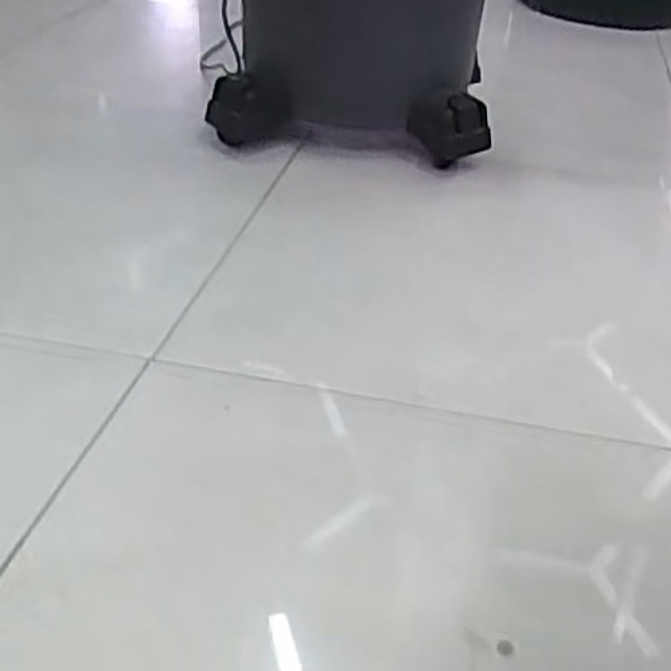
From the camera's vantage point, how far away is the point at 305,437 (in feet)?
2.62

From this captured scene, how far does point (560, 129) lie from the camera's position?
5.040 feet

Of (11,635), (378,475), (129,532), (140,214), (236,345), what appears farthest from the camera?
(140,214)

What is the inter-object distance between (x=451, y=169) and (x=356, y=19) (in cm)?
24.8

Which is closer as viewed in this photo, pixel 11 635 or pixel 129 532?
pixel 11 635

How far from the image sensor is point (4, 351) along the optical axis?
0.87 m

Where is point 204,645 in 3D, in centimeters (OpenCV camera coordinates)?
(-8.6, 20.6, 62.8)

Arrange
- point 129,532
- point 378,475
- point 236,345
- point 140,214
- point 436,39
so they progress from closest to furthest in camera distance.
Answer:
1. point 129,532
2. point 378,475
3. point 236,345
4. point 140,214
5. point 436,39

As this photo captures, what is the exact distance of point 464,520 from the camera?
0.74 m

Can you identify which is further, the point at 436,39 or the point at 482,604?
the point at 436,39

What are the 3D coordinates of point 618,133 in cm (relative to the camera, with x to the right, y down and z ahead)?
(49.0, -34.9, 150.0)

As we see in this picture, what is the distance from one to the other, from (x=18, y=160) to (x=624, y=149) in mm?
922

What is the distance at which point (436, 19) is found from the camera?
1.24 m

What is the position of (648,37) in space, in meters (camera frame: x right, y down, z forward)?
(0.719, -0.685, 1.970)

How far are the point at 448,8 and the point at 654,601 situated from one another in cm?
86.9

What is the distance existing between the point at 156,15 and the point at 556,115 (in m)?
0.86

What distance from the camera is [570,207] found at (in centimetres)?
120.7

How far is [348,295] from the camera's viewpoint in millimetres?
1011

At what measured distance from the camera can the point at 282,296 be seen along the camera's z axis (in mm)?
992

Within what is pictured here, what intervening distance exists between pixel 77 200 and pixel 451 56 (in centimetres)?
58.9

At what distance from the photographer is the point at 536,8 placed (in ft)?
6.87

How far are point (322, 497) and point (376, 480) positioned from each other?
52 millimetres

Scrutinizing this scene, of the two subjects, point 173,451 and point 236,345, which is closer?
point 173,451
